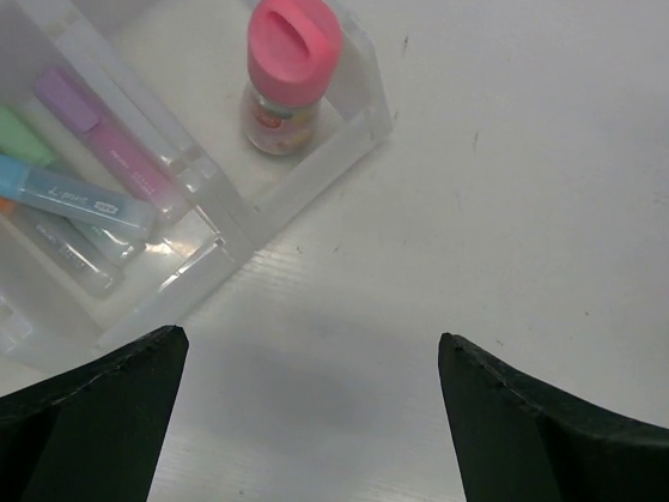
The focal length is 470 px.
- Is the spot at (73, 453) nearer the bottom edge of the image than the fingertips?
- Yes.
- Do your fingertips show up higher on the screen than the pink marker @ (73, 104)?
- No.
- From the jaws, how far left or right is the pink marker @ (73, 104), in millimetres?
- Left 153mm.
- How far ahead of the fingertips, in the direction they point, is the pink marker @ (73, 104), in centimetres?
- 18.6cm.
